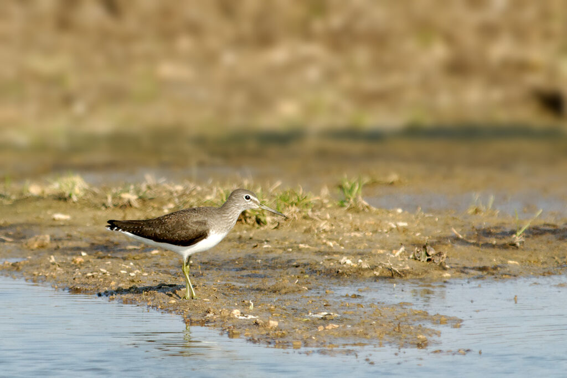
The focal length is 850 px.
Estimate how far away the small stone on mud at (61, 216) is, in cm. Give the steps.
Endpoints: (52, 216), (70, 216)
Real size ≈ 28.0 cm
Size in pixels = 70 - 52 = 18 px
Distance = focal length * real size / size in pixels = 850 * 28.0 / 18 = 1322.2 cm
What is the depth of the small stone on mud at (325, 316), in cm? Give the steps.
Endpoints: (309, 314), (338, 317)
Real size ≈ 28.1 cm
Size in pixels = sqrt((338 - 309)^2 + (317 - 314)^2) = 29 px
Distance = focal length * real size / size in pixels = 850 * 28.1 / 29 = 823.6 cm
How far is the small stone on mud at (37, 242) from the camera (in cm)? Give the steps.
Endpoints: (25, 244), (50, 239)
Real size ≈ 34.0 cm
Size in pixels = sqrt((50 - 25)^2 + (244 - 239)^2) = 25 px
Distance = focal length * real size / size in pixels = 850 * 34.0 / 25 = 1156.0 cm
